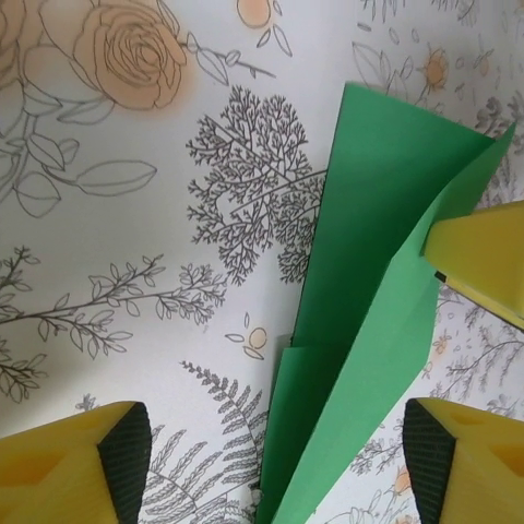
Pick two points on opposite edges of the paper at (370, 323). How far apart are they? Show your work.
True span ≈ 16.2 cm
Opposite edges: (324, 496), (428, 112)
Apparent span = √((428 − 324)² + (496 − 112)²) = 398 px
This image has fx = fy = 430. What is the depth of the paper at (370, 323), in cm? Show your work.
Distance from the camera = focal length × true span ÷ apparent span = 430 × 16.2 ÷ 398 = 17.5 cm
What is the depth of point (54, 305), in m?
0.10
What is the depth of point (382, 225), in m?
0.17
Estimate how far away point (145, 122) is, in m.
0.11
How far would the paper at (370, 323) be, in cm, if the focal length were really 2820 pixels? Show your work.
Distance from the camera = focal length × true span ÷ apparent span = 2820 × 16.2 ÷ 398 = 114.8 cm
